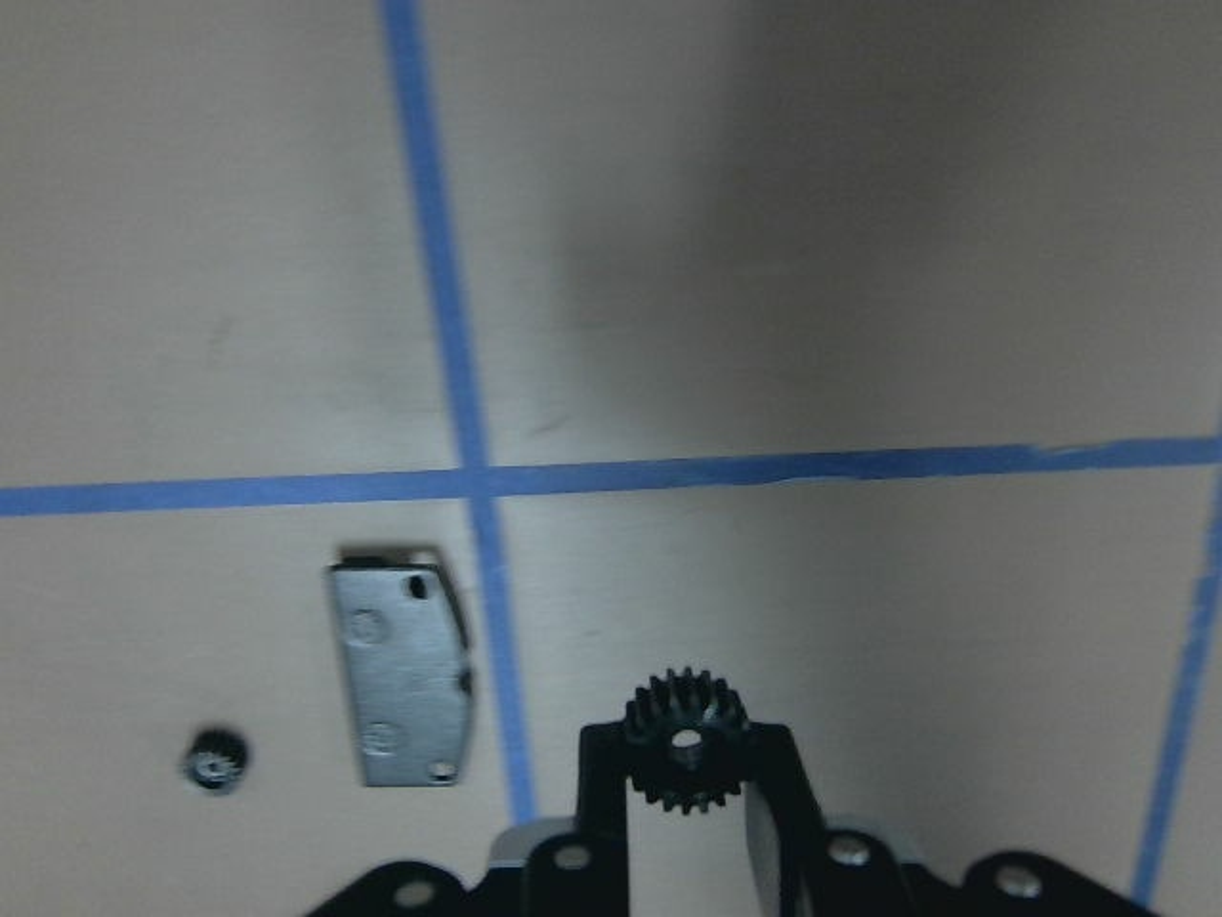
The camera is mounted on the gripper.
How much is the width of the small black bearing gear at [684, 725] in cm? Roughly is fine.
2 cm.

